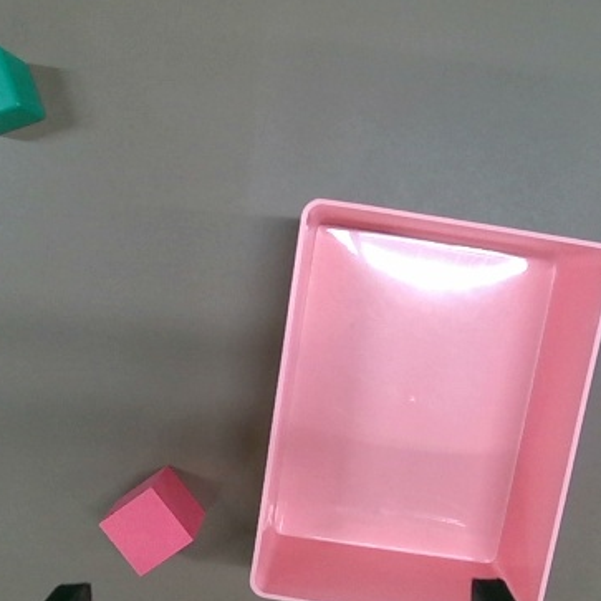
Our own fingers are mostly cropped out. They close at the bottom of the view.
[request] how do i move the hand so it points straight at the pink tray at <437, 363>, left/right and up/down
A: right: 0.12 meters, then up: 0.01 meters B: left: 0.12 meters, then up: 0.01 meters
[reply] A
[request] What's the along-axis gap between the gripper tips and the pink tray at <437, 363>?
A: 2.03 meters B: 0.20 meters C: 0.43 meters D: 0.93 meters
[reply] C
